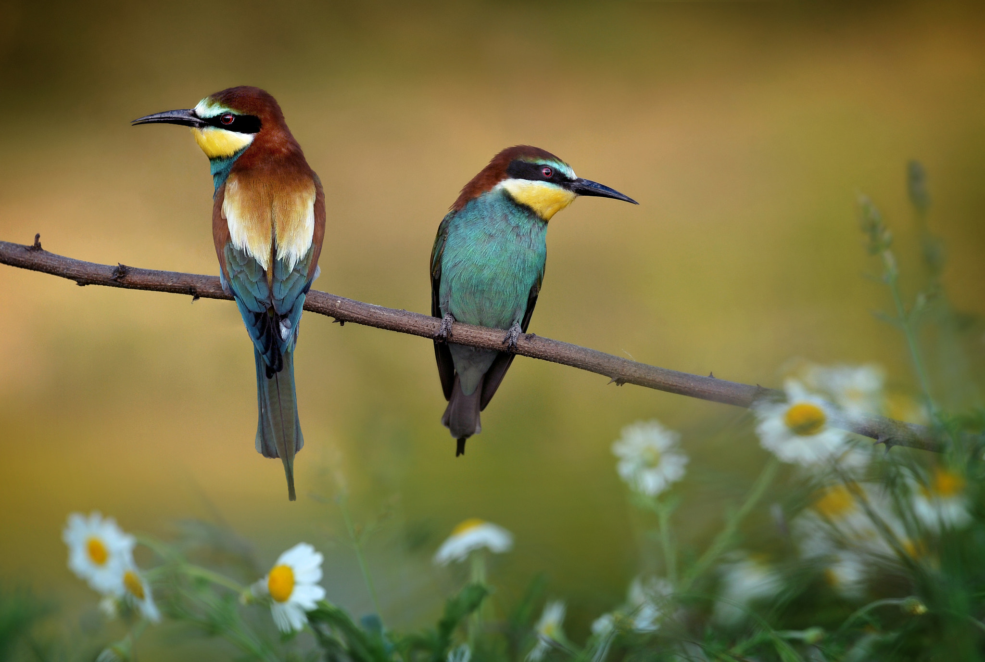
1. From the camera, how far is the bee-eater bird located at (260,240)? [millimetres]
579 millimetres.
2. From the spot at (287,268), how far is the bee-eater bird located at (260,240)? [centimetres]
2.6 centimetres.
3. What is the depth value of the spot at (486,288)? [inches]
32.4 inches.
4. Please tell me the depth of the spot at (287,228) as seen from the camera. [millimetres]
584 millimetres.
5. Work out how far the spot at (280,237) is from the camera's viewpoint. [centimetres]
58.0 centimetres.
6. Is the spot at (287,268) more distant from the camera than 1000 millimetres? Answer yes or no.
No.
